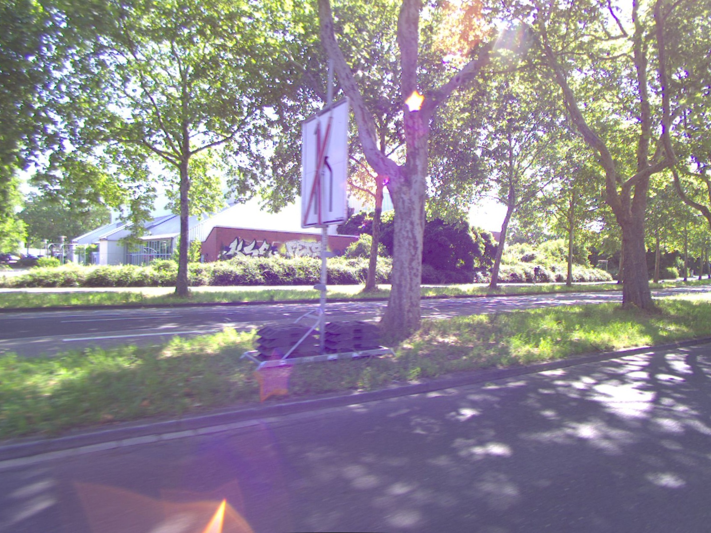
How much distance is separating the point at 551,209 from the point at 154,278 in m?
33.0

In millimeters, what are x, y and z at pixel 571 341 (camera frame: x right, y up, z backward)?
(3739, -1261, -7748)

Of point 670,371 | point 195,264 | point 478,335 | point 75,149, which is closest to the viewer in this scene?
point 670,371

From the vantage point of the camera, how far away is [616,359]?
7.15 m

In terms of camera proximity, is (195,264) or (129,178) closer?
(129,178)

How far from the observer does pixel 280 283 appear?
79.3 ft

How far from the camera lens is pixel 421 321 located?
8.42m

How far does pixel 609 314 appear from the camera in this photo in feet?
36.9

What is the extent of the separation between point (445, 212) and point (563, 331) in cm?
2400

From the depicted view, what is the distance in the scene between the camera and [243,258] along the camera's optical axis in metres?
28.4

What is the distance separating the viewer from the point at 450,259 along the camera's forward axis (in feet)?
135

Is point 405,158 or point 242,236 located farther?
point 242,236

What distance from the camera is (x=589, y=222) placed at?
4775 centimetres

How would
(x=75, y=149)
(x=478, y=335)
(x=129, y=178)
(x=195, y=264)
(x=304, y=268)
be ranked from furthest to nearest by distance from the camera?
(x=304, y=268), (x=195, y=264), (x=129, y=178), (x=75, y=149), (x=478, y=335)

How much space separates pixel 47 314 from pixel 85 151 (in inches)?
543

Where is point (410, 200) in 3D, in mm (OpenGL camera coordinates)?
(1015, 1183, -8229)

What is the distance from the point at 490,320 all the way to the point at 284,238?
27.9 m

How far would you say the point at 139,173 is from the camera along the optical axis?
2114 cm

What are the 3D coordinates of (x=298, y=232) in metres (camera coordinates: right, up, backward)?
(-4.86, 2.80, -37.12)

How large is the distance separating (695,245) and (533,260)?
46208 mm

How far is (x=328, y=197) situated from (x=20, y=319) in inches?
322

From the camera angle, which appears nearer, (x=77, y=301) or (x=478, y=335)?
(x=478, y=335)

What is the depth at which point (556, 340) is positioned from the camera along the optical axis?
7648 millimetres
